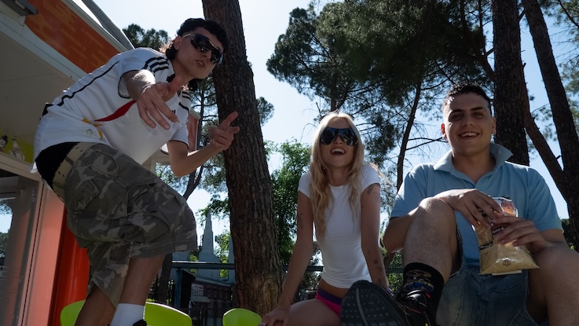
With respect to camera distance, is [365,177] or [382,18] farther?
[382,18]

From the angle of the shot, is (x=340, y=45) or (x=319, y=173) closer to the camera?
(x=319, y=173)

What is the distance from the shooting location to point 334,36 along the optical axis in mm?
12420

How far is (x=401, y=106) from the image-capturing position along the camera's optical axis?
1232 cm

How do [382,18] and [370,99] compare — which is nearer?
[382,18]

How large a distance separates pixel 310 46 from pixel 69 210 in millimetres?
14454

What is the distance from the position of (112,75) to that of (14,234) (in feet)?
13.1

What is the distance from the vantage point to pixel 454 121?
8.43ft

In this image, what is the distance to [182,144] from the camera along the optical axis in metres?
2.79

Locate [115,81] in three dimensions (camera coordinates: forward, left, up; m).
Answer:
(2.28, 0.77, 0.36)

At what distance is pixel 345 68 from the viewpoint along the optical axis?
42.4 feet

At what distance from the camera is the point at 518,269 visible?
1.60 m

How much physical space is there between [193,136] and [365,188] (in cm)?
282

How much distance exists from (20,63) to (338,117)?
240 centimetres

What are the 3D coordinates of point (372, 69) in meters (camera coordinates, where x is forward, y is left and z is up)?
(10.53, -1.73, 1.93)

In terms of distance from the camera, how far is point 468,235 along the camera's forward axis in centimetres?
214

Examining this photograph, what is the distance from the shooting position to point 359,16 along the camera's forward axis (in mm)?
9927

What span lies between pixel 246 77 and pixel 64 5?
5.14 ft

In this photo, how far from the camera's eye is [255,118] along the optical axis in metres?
4.30

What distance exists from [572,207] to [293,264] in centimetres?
590

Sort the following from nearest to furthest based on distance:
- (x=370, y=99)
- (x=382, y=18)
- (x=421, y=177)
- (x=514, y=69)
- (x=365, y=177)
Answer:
(x=421, y=177), (x=365, y=177), (x=514, y=69), (x=382, y=18), (x=370, y=99)

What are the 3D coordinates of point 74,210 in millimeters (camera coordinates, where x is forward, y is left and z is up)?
(2114, 879, -193)

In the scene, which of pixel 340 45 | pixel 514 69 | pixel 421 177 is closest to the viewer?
pixel 421 177
